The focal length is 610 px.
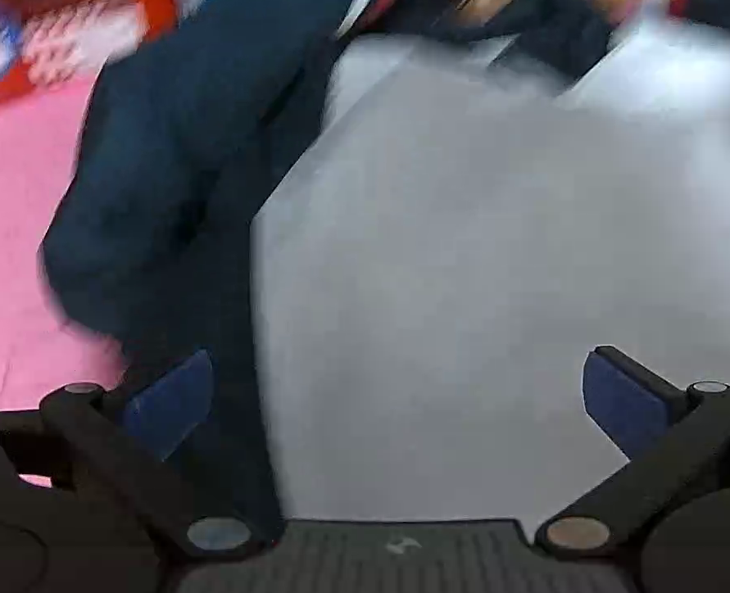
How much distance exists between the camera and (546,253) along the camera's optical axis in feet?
0.799

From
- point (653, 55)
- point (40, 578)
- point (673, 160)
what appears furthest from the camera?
point (653, 55)

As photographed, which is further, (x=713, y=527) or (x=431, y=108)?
(x=431, y=108)

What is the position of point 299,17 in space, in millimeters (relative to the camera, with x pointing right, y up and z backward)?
(-36, 146, -299)

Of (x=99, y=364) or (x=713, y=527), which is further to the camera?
(x=99, y=364)

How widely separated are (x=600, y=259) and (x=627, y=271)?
1.2 centimetres

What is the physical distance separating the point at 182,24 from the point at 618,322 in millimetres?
258

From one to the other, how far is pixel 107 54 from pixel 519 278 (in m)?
0.357

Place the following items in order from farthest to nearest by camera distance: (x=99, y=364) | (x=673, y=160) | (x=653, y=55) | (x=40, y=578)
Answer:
(x=653, y=55) > (x=673, y=160) > (x=99, y=364) > (x=40, y=578)

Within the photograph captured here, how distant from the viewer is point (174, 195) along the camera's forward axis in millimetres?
259

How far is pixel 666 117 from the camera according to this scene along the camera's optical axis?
0.305 m

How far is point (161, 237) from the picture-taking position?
255 millimetres

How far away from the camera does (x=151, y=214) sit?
9.98 inches

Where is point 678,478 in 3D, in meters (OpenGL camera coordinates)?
(0.039, -0.025, -0.069)

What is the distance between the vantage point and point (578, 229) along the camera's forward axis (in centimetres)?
25.1

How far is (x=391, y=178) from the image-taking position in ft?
0.892

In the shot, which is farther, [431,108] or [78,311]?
[431,108]

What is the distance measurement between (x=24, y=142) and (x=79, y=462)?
377mm

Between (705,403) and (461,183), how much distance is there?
0.647 ft

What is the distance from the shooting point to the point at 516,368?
20.9 centimetres

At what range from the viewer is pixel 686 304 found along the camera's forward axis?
0.220m

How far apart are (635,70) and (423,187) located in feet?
0.582

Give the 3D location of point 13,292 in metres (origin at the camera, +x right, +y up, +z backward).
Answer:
(-0.176, -0.004, -0.272)
